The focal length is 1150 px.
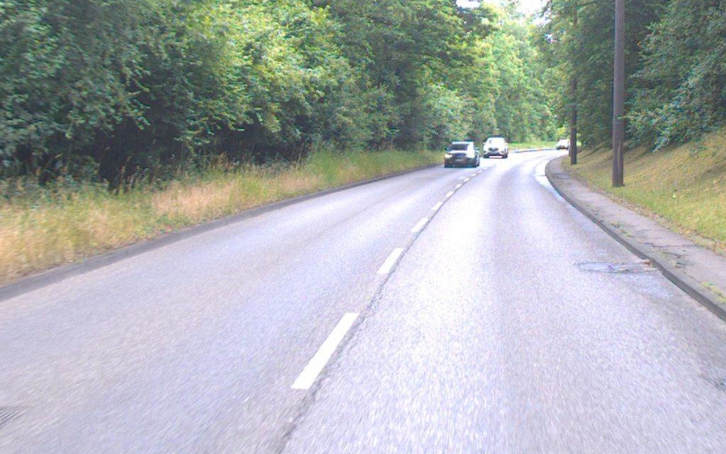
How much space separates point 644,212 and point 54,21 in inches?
477

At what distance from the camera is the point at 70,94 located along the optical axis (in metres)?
16.7

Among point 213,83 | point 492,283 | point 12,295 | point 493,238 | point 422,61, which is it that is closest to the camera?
point 12,295

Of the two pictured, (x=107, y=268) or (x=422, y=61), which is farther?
(x=422, y=61)

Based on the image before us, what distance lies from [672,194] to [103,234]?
564 inches

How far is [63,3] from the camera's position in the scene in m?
15.7

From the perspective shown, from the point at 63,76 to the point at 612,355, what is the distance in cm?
1264

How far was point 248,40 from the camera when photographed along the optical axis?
23.3 meters

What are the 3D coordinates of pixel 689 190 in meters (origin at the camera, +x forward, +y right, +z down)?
(25.18, 7.32, -0.76)

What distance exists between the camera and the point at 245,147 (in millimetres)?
34783

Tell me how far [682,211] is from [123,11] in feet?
34.3

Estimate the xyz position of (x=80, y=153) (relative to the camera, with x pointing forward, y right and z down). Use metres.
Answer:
(22.00, -5.23, -1.32)

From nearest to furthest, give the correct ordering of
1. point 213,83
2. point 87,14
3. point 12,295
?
point 12,295
point 87,14
point 213,83

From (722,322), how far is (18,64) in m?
9.43

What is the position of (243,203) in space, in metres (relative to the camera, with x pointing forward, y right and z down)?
(22.72, -2.30, -0.43)

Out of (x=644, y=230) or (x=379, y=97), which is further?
(x=379, y=97)

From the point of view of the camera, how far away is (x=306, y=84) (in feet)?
98.1

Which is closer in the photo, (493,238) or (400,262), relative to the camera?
(400,262)

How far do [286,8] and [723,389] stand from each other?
29.1 m

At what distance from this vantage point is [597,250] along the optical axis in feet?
53.6

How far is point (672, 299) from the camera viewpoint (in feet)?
36.8

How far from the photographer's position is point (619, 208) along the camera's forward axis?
2475 cm

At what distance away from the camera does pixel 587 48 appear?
4631cm
